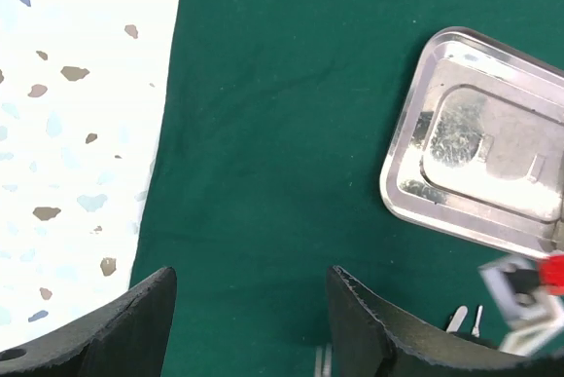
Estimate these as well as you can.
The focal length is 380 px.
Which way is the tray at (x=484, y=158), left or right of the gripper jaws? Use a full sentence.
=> With respect to the fingers, the tray at (x=484, y=158) is located on the right.
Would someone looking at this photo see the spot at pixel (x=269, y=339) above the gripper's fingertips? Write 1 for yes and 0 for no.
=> 0.
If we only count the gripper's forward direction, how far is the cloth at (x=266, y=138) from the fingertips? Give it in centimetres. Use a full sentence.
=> Along where the gripper points, the separation between its tips and the cloth at (x=266, y=138) is 16.5 cm.
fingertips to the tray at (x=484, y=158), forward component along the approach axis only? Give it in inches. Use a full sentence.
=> Measured along the approach axis, the fingertips are short of the tray at (x=484, y=158) by 7.1 in.
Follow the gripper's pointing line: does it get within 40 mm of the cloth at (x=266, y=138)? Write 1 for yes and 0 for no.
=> 0
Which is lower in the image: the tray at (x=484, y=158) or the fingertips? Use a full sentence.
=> In the image, the fingertips appear lower than the tray at (x=484, y=158).
